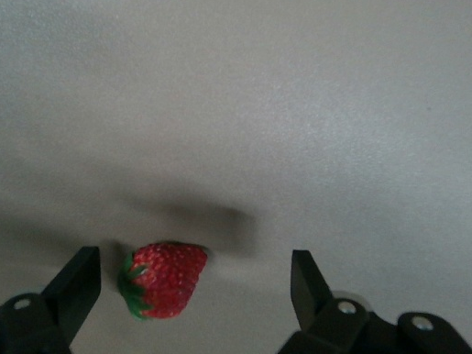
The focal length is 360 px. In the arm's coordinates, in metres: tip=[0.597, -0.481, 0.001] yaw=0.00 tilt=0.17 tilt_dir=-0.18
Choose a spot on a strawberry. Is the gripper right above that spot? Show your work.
Strawberry: at (159, 273)
Going straight down, the gripper lands at: (196, 272)
Gap right in the picture ≈ -0.017 m
Gap up in the picture ≈ 0.007 m
Picture right, in the arm's axes = (cos(yaw), sin(yaw)) = (cos(0.00), sin(0.00)) = (1.000, 0.000)
Picture up, in the arm's axes = (-sin(yaw), cos(yaw)) = (0.000, 1.000)
Move = gap right * picture right + gap up * picture up = -0.017 * (1.000, 0.000) + 0.007 * (0.000, 1.000) = (-0.017, 0.007) m
New position = tip + move = (0.597, -0.481) + (-0.017, 0.007) = (0.580, -0.474) m
Length of the move = sqrt((-0.017)^2 + 0.007^2) = 0.018 m
Lined up (within 0.02 m)? 0.018 < 0.02, so yes
